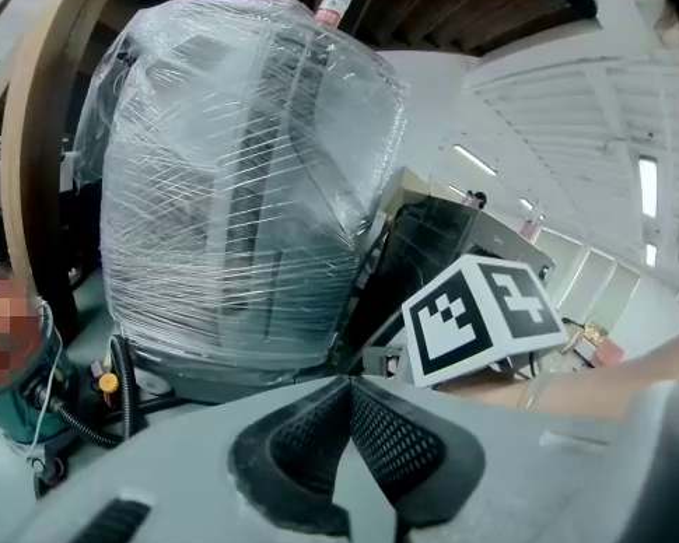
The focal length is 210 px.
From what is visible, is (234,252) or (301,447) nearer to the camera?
(301,447)

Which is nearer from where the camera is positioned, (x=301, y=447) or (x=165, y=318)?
(x=301, y=447)

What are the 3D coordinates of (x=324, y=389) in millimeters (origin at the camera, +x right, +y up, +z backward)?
(-8, -57, -94)

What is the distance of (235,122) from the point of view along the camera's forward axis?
11.56 inches

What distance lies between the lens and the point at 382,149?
0.45 m

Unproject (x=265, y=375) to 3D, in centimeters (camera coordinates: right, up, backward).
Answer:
(-21.5, -30.0, -55.9)

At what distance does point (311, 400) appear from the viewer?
83 millimetres

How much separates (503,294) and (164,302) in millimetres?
563

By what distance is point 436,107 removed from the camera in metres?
1.54

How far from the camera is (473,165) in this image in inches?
154.22

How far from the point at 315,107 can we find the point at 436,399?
43.9cm

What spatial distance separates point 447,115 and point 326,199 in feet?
6.82

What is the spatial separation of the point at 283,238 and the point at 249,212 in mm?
81

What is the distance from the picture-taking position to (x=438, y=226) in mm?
674

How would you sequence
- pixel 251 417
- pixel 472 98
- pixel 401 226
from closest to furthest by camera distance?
1. pixel 251 417
2. pixel 401 226
3. pixel 472 98

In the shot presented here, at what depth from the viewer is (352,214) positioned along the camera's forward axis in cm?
46.3

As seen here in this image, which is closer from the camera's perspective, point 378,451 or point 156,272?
point 378,451

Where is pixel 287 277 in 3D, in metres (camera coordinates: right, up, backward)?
(-0.112, -0.013, -0.450)

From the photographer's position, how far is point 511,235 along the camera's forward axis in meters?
0.54

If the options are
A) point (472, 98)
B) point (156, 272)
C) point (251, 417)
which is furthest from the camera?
point (472, 98)

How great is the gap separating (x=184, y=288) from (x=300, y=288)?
0.826 feet

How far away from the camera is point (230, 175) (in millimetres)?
329

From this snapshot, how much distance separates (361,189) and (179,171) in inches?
14.33
